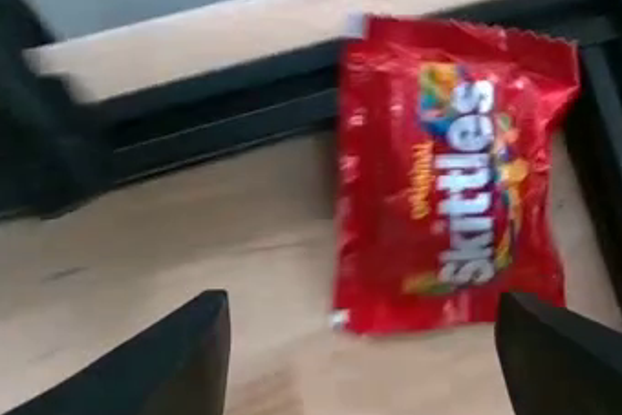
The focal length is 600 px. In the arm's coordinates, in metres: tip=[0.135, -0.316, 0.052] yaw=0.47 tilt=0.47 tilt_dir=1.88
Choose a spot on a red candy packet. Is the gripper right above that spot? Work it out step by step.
Red candy packet: at (454, 176)
Spot straight below the gripper: (337, 299)
Offset right in the image ≈ 0.027 m
Offset up in the image ≈ 0.032 m
Image right, in the arm's axes = (cos(yaw), sin(yaw)) = (cos(0.47), sin(0.47)) = (0.892, 0.453)
Image up, in the arm's axes = (-sin(yaw), cos(yaw)) = (-0.453, 0.892)
Move = offset right · image right + offset up · image up = 0.027 · (0.892, 0.453) + 0.032 · (-0.453, 0.892) = (0.010, 0.041) m
Goal = tip + move = (0.135, -0.316) + (0.010, 0.041) = (0.145, -0.275) m
Distance to move = √(0.010² + 0.041²) = 0.042 m
Lined up (within 0.02 m)? 0.042 ≥ 0.02, so no
